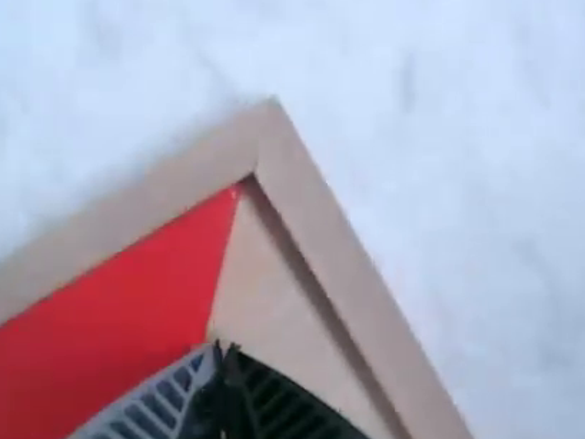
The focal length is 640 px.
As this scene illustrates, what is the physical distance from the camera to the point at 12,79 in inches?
4.44

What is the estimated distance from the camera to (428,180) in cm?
11.9

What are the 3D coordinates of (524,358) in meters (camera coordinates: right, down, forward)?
(0.044, 0.027, 0.125)

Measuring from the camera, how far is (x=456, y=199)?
119 millimetres

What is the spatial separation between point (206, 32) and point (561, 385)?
0.094m

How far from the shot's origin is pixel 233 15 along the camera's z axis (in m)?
0.112

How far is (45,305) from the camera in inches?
4.70

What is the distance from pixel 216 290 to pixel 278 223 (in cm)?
1.7

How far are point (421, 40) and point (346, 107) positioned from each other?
0.055 ft

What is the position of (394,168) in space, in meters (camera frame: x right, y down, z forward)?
(0.018, -0.009, 0.118)

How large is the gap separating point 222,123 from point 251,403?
0.161 feet

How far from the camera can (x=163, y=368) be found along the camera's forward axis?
0.123 m

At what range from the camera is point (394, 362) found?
0.407 feet

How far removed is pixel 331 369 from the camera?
4.90 inches

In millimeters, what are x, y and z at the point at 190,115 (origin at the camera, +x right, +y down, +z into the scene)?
(-18, -19, 115)

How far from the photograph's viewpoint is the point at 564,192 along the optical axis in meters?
0.120

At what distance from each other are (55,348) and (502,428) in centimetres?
8.9

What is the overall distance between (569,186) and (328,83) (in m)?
0.047
